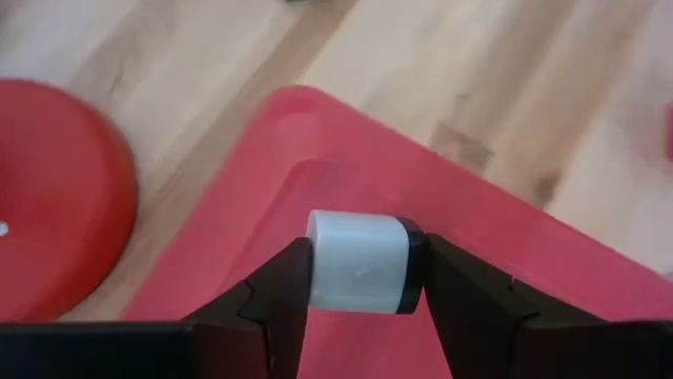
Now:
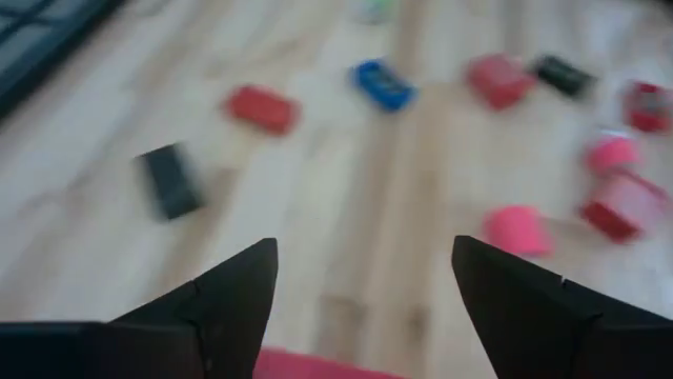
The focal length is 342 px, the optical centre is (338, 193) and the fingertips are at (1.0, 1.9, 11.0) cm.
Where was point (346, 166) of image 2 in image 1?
out of view
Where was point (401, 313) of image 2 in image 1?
[528, 172]
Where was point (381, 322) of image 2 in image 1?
[501, 174]
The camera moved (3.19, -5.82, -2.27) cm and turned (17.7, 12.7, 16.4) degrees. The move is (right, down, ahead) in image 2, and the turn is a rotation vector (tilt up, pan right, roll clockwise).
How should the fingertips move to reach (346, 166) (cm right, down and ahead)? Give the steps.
In image 1: out of view, so can't triangulate
Depth by eye ≈ 32.6 cm
Right of the camera = (x − centre x) × depth ÷ focal length = (346 − 338) × 32.6 ÷ 342 = 0.8 cm
Down from the camera = (y − centre y) × depth ÷ focal length = (166 − 193) × 32.6 ÷ 342 = -2.6 cm
Offset = (right, down, depth) − fingertips = (0.8, -2.6, 32.6) − (1.0, 1.9, 11.0) = (-0.2, -4.5, 21.6) cm
Between the fingers? no
